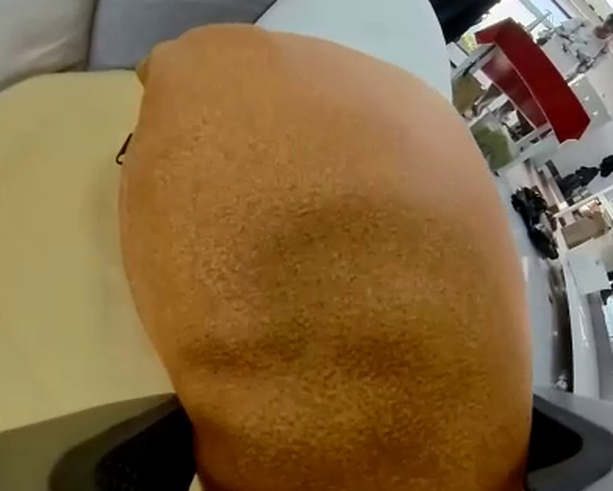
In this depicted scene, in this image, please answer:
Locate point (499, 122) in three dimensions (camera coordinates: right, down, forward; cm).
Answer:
(115.5, -83.6, 112.3)

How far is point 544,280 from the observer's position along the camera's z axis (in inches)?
40.28

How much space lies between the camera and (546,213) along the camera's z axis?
52.35 inches

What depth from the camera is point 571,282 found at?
0.847 m

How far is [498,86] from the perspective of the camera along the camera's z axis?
138.4cm

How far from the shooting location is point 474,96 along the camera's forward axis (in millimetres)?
1244

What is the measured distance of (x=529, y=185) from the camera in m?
2.054

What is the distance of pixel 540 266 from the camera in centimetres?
106.2

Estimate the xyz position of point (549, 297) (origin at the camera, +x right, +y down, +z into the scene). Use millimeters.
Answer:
(1484, 277, 958)

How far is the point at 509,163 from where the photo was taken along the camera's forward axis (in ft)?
3.726

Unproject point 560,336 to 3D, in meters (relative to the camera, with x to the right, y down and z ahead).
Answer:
(1.461, 0.493, 0.814)

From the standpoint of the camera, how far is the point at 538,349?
26.41 inches
